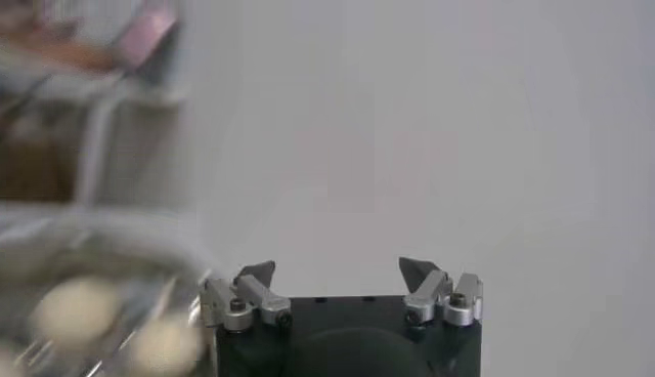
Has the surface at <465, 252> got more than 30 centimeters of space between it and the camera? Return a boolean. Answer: true
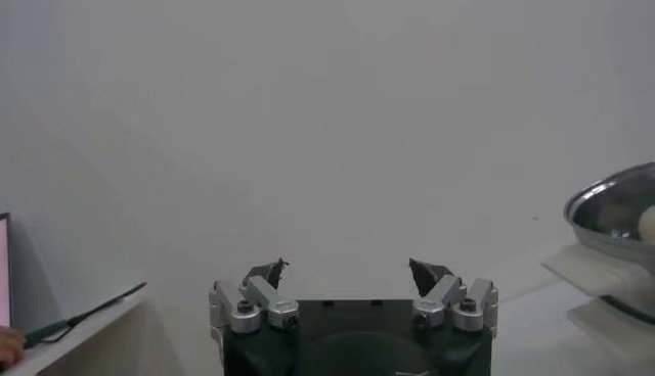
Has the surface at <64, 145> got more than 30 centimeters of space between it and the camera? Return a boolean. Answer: true
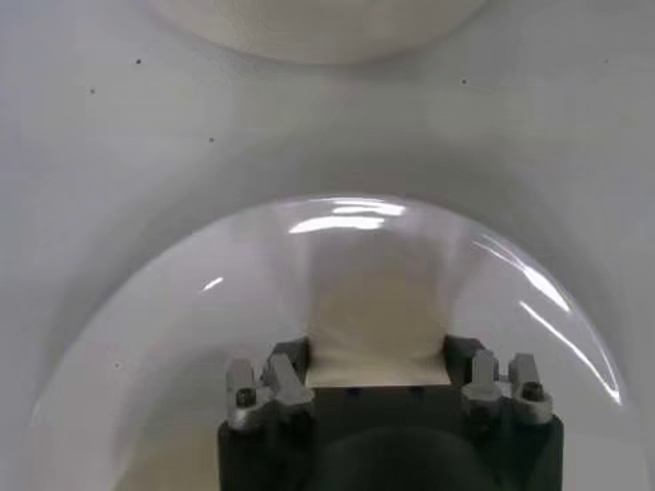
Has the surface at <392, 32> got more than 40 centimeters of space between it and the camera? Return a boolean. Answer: false
